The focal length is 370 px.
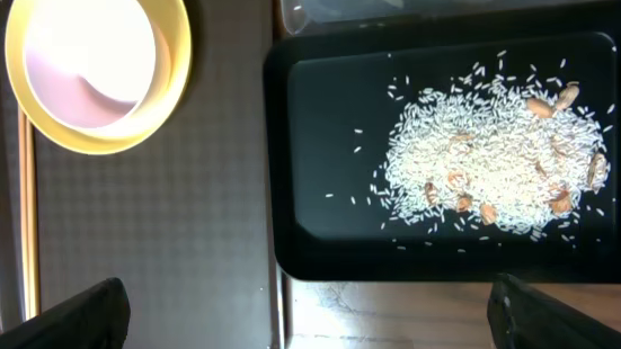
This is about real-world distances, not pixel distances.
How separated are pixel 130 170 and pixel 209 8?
0.165 metres

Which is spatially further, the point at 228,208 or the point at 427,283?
the point at 228,208

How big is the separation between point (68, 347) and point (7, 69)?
1.217 ft

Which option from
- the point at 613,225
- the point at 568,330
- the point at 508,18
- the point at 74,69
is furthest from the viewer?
the point at 74,69

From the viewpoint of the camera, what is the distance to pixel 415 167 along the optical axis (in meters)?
0.299

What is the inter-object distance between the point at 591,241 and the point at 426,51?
0.639 feet

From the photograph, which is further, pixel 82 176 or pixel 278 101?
pixel 82 176

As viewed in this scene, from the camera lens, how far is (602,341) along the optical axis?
0.205 ft

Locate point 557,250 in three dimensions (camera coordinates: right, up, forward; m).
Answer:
(0.193, -0.060, 0.289)

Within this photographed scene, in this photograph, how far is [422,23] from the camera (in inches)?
10.85

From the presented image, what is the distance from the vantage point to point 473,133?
0.289 metres

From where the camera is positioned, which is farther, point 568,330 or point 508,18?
point 508,18

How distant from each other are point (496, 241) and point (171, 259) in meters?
0.285

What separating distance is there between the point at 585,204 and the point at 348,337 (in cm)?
21.7

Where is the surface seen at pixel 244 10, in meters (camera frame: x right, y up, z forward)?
(-0.057, 0.141, 0.311)

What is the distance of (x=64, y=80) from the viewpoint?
0.332 meters

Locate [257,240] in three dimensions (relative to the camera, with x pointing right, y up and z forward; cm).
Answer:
(-4.7, -5.9, 32.6)

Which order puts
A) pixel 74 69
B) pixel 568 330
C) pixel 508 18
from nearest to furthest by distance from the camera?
pixel 568 330, pixel 508 18, pixel 74 69

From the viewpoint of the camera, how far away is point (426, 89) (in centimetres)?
29.3

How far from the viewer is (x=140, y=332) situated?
35.3 centimetres

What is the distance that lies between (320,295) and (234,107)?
0.182 meters

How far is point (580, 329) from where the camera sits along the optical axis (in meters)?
0.066

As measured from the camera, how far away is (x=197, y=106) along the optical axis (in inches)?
12.79
